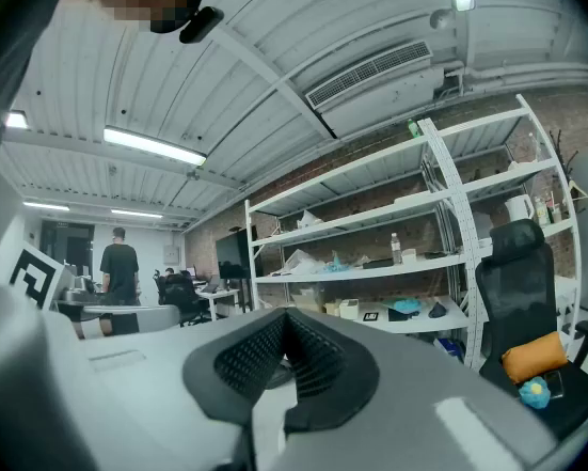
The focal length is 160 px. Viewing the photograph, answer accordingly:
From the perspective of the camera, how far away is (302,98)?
4.165 ft

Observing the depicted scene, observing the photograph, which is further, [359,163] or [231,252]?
[231,252]

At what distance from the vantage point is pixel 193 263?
441.9 cm

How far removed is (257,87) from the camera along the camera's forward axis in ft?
3.84

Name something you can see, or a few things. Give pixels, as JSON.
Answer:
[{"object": "person", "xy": [120, 269]}]

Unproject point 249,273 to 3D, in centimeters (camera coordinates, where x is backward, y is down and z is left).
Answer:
(-208.9, 52.2, 60.0)

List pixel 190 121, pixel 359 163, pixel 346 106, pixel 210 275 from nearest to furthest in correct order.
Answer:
pixel 359 163 → pixel 346 106 → pixel 190 121 → pixel 210 275

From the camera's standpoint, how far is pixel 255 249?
200.9 centimetres

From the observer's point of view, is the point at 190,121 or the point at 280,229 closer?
the point at 190,121

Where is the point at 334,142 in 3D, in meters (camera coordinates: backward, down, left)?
(-1.689, -1.080, -0.482)

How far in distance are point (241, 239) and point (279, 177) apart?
1107mm

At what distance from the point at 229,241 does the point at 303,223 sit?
1.36 m

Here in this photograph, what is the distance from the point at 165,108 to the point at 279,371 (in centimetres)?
283.2

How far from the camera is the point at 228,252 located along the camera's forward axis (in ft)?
7.88

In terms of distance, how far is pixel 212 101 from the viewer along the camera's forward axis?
3.999ft

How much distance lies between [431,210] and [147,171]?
3.86m

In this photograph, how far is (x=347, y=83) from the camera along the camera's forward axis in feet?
3.36

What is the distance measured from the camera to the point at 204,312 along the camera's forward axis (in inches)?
114.28
